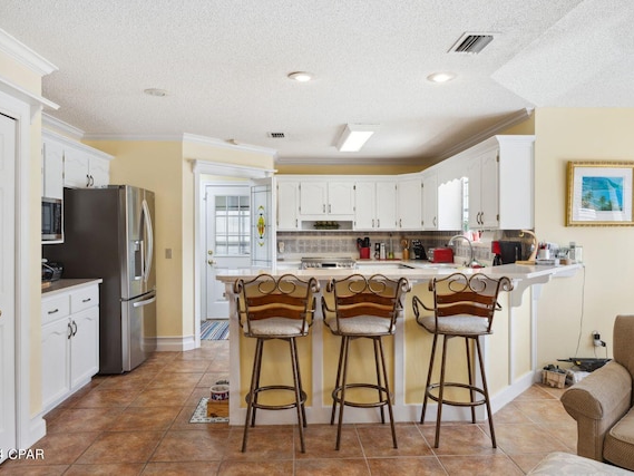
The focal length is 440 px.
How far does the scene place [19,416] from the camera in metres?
2.70

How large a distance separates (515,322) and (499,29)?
86.0 inches

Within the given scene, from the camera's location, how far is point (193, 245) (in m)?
5.19

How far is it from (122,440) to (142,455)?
28cm

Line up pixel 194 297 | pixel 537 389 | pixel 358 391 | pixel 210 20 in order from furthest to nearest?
pixel 194 297 → pixel 537 389 → pixel 358 391 → pixel 210 20

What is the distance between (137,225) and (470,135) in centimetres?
387

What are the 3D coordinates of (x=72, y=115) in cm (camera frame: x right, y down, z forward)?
(-236, -119, 424)

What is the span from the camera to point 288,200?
6590mm

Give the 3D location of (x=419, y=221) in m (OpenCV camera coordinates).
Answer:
(1.53, -0.25, 6.52)

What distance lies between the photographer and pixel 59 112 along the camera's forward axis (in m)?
4.16

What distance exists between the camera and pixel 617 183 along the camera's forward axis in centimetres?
391

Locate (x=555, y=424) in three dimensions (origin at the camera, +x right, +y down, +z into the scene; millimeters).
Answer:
(1672, 1305, 3070)

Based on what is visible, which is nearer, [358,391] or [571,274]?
[358,391]

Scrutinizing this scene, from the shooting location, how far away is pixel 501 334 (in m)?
3.36

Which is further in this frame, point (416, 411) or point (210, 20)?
point (416, 411)

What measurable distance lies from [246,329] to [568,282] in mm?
2991

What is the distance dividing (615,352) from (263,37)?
268 cm

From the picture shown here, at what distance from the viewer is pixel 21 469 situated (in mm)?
2512

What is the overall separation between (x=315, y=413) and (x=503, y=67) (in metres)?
2.76

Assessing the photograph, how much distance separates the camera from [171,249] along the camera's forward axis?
507cm

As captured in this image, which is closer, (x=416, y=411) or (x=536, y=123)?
(x=416, y=411)

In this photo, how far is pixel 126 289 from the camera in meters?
4.21

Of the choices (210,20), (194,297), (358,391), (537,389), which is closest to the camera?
(210,20)
